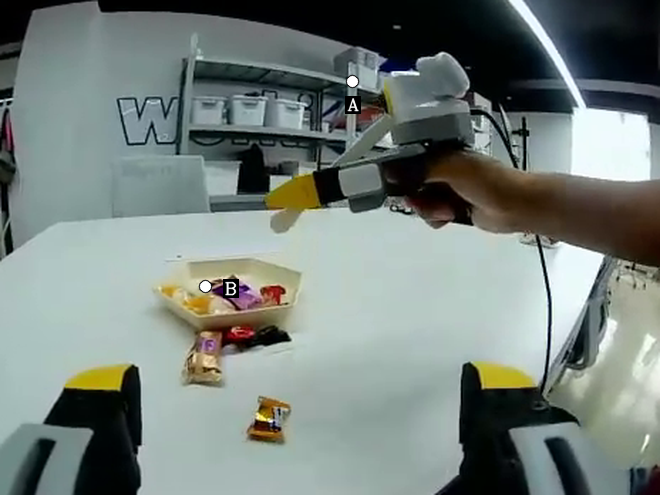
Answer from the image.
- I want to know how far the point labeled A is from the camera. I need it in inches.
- 101.9 inches.
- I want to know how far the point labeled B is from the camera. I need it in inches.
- 16.6 inches.
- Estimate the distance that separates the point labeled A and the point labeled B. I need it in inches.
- 108.6 inches.
